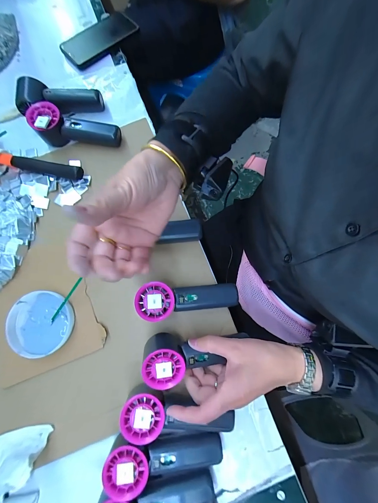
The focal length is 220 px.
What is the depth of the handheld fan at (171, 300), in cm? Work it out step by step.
Edge pixels: (133, 302), (238, 302)
Actual span ~ 16.4 cm
Span in pixels = 238 - 133 = 105 px
Distance = focal length * actual span / span in pixels = 220 * 16.4 / 105 = 34.4 cm
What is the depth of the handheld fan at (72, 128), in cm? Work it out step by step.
Edge pixels: (25, 113), (120, 146)
Actual span ~ 18.8 cm
Span in pixels = sqrt((120 - 25)**2 + (146 - 113)**2) = 101 px
Distance = focal length * actual span / span in pixels = 220 * 18.8 / 101 = 41.0 cm
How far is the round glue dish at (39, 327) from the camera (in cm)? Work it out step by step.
Edge pixels: (5, 324), (74, 324)
Actual span ~ 11.2 cm
Span in pixels = 74 - 5 = 69 px
Distance = focal length * actual span / span in pixels = 220 * 11.2 / 69 = 35.7 cm
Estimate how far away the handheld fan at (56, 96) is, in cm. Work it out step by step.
Edge pixels: (15, 98), (102, 95)
Actual span ~ 17.1 cm
Span in pixels = sqrt((102 - 15)**2 + (98 - 95)**2) = 87 px
Distance = focal length * actual span / span in pixels = 220 * 17.1 / 87 = 43.2 cm
